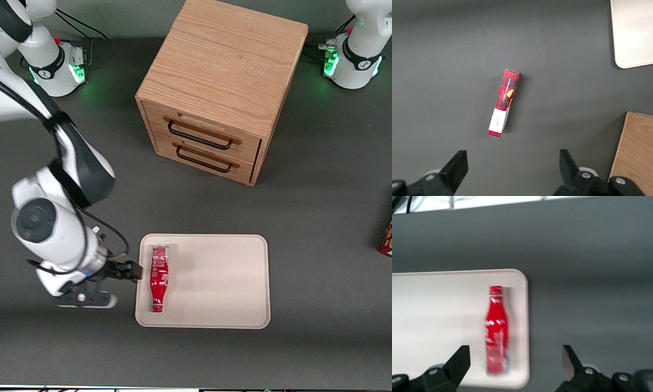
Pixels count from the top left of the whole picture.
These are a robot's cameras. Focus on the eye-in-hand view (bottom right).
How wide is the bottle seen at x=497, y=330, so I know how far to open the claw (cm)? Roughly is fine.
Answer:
5 cm
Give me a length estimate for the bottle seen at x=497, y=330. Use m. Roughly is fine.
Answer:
0.19 m
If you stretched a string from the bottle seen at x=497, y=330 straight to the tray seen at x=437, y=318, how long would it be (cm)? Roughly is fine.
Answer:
17 cm
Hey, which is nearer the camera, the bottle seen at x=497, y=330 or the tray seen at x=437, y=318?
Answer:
the bottle
